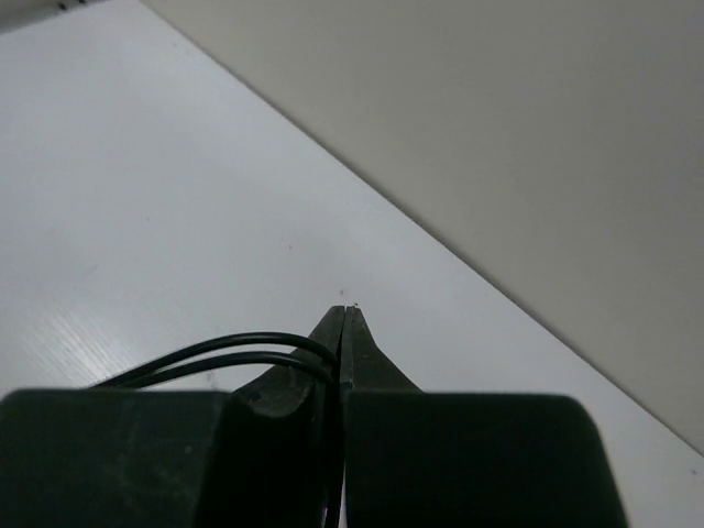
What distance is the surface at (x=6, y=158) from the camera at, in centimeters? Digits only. 47.9
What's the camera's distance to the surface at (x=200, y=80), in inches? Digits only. 23.6
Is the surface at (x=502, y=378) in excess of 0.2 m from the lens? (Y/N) Y
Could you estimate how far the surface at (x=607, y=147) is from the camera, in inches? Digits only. 13.5
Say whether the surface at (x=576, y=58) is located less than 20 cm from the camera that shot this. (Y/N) N
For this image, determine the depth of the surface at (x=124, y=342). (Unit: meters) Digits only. 0.417
